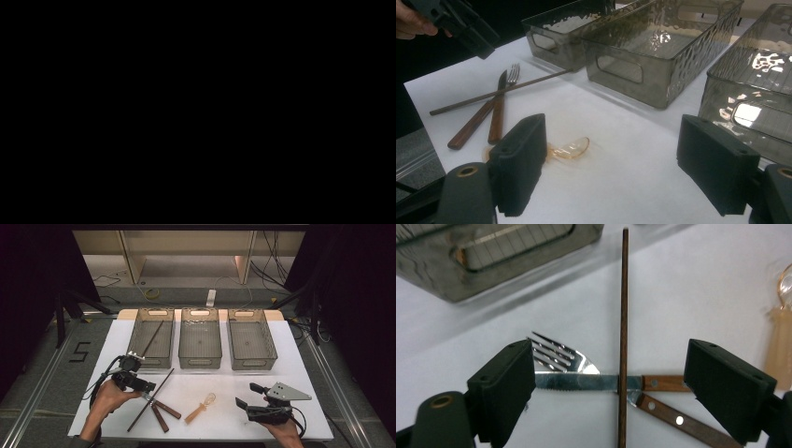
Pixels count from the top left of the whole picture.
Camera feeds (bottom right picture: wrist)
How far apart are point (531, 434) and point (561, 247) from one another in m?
0.16

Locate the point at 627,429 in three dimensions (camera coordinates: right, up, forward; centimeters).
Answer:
(2.8, -7.9, 17.2)

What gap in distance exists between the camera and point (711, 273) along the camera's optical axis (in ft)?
0.66

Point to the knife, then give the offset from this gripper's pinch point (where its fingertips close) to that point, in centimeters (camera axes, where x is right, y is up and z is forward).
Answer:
(583, 382), offset (-1.9, -3.1, 5.6)

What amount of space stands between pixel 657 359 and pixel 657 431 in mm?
62

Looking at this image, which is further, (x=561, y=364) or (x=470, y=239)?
(x=561, y=364)

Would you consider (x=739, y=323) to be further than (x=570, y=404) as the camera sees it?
Yes

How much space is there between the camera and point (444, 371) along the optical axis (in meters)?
0.16

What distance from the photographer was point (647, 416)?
17.6 cm

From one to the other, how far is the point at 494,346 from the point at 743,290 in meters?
0.24

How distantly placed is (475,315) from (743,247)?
27.1 centimetres

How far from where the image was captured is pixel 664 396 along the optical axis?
17.9cm

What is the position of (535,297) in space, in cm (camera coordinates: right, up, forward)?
(-5.2, 3.5, 18.0)

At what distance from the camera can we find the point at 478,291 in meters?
0.17

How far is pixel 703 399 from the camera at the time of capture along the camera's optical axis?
8.8cm

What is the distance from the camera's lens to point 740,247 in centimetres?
20.9

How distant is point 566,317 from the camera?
18.1 centimetres

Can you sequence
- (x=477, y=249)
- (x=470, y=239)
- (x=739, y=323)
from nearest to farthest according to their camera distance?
(x=470, y=239) → (x=477, y=249) → (x=739, y=323)
